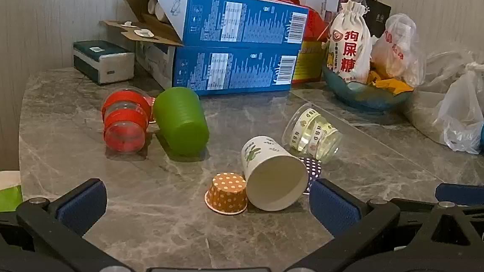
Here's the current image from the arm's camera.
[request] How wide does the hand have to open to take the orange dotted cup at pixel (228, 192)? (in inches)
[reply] 1.8 in
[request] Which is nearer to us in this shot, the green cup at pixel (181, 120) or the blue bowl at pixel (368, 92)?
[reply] The green cup
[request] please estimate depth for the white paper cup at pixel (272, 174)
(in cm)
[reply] 32.7 cm
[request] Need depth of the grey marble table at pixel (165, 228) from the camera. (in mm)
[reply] 300 mm
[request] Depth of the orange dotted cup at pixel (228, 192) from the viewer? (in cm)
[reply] 32.4 cm
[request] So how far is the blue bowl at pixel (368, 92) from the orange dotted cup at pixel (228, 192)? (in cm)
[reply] 45.9 cm
